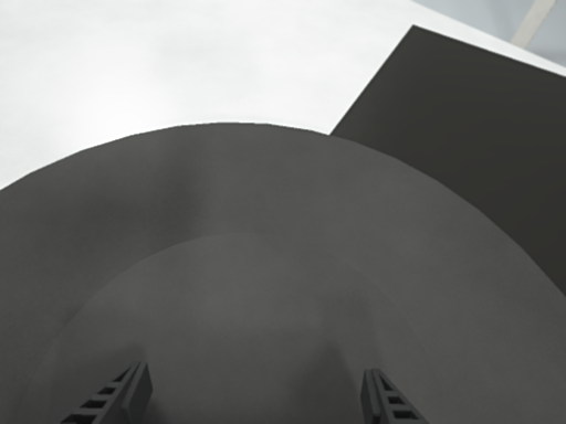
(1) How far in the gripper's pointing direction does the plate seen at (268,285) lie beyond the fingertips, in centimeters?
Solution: About 3.9cm, forward only.
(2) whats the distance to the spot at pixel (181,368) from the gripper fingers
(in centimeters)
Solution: Looks like 2.8cm.
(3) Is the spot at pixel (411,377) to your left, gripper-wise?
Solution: no
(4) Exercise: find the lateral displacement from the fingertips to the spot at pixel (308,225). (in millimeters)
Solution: 18mm to the right.
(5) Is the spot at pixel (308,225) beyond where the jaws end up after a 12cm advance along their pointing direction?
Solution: no
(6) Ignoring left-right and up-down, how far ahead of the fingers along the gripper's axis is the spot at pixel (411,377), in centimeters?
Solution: Something like 1.3cm.
